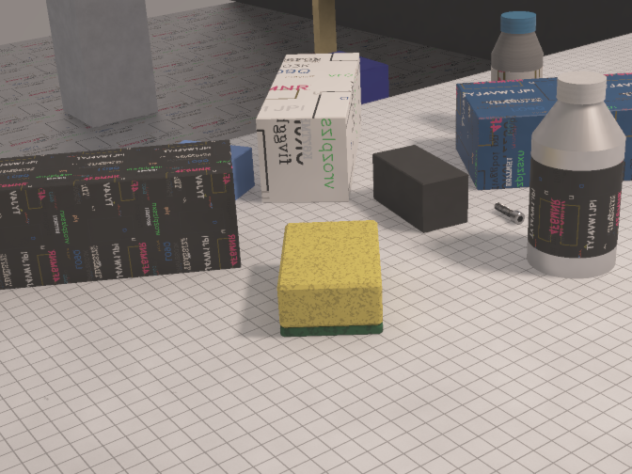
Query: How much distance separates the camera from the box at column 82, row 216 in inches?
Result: 26.4
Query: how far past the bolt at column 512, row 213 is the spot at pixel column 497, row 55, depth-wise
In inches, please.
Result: 5.4
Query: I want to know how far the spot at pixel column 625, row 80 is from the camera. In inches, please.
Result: 33.6
